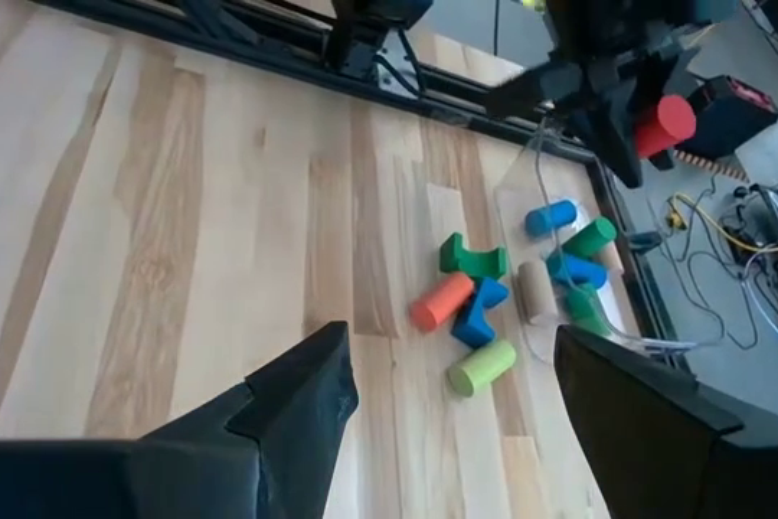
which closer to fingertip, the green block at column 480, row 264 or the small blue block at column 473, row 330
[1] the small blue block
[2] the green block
1
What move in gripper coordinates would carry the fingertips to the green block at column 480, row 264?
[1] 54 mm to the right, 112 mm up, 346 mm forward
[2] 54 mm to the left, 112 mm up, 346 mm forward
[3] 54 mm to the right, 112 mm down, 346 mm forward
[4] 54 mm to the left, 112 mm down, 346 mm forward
3
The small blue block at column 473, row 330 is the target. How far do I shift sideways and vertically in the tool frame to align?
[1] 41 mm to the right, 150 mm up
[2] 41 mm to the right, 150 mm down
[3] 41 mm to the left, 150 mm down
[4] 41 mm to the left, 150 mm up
2
